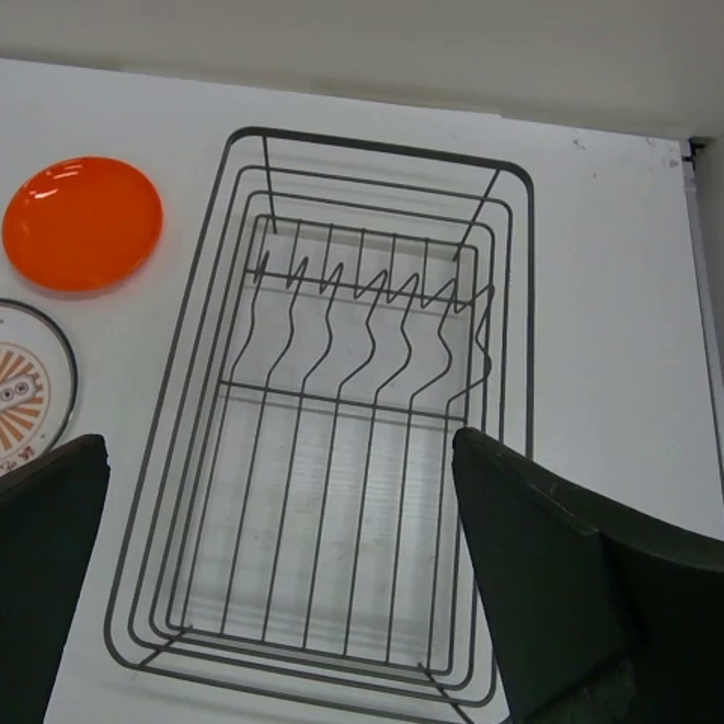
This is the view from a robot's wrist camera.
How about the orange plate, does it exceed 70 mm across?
yep
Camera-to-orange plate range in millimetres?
It's roughly 576 mm from the lens.
